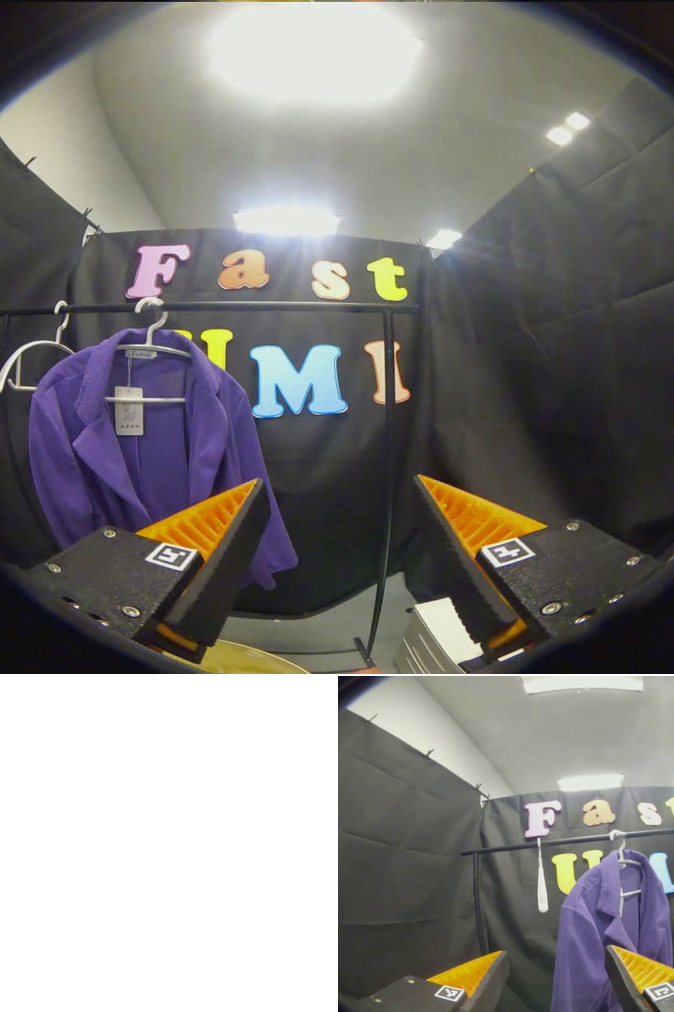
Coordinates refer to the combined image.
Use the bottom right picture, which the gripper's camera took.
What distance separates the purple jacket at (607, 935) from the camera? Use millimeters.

~319 millimeters.

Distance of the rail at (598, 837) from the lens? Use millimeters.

~486 millimeters.

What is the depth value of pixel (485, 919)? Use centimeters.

~114.1 centimeters.

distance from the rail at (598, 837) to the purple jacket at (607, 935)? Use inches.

~12.1 inches.

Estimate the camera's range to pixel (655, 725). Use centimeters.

~127.1 centimeters.

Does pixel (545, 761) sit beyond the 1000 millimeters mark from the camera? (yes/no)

Yes.

